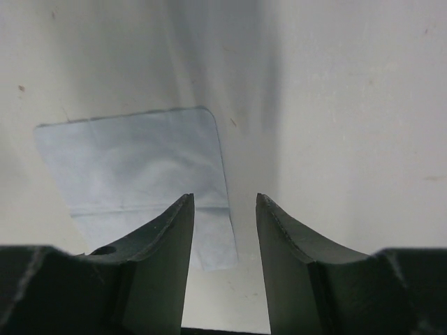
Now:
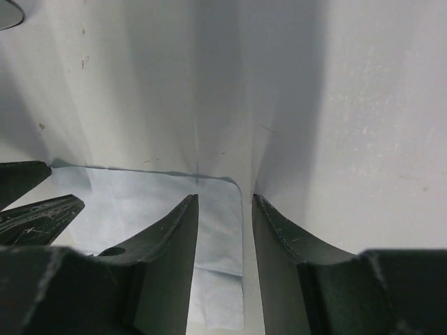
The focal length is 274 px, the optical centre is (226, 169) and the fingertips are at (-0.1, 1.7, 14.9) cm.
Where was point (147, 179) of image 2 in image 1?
[128, 122]
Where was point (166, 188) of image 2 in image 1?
[147, 128]
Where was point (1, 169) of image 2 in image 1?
out of view
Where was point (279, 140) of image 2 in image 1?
[241, 62]
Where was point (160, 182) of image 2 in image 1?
[140, 123]
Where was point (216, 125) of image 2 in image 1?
[184, 56]
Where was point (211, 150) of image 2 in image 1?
[183, 81]
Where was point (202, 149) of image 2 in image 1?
[175, 82]
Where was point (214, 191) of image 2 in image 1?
[190, 122]
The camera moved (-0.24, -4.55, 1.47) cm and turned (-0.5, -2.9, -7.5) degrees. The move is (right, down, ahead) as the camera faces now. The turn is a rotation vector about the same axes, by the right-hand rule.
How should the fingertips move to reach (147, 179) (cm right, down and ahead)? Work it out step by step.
Same point in image 1: (128, 122)
Lens distortion: small
Without the rotation = (128, 122) rotated by (0.5, 2.9, 7.5) degrees = (150, 109)
Shift in y = 109 − 179 = -70 px
Pixels from centre = 109 − 169 = -60 px
Depth = (focal length × move down − pixels from centre × move ahead) / shift = (274 × (-4.55) − (-60) × 1.47) / (-70) = (-1246.7 − (-88.2)) / (-70) = -1158.5 / (-70) = 16.6 cm
Right of the camera = (x − centre x) × depth / focal length = (147 − 226) × 16.6 / 274 = -4.8 cm
Down from the camera = (y − centre y) × depth / focal length = (179 − 169) × 16.6 / 274 = 0.6 cm
From the fingertips = (right, down, depth) − fingertips = (-4.8, 0.6, 16.6) − (-0.1, 1.7, 14.9) = (-4.7, -1.1, 1.7) cm
Between the fingers? no
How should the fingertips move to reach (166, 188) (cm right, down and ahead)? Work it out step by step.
Same point in image 1: (147, 128)
Lens distortion: small
Without the rotation = (147, 128) rotated by (0.5, 2.9, 7.5) degrees = (168, 117)
Shift in y = 117 − 188 = -71 px
Pixels from centre = 117 − 169 = -52 px
Depth = (focal length × move down − pixels from centre × move ahead) / shift = (274 × (-4.55) − (-52) × 1.47) / (-71) = (-1246.7 − (-76.44)) / (-71) = -1170.26 / (-71) = 16.5 cm
Right of the camera = (x − centre x) × depth / focal length = (166 − 226) × 16.5 / 274 = -3.6 cm
Down from the camera = (y − centre y) × depth / focal length = (188 − 169) × 16.5 / 274 = 1.1 cm
From the fingertips = (right, down, depth) − fingertips = (-3.6, 1.1, 16.5) − (-0.1, 1.7, 14.9) = (-3.5, -0.6, 1.6) cm
Between the fingers? maybe
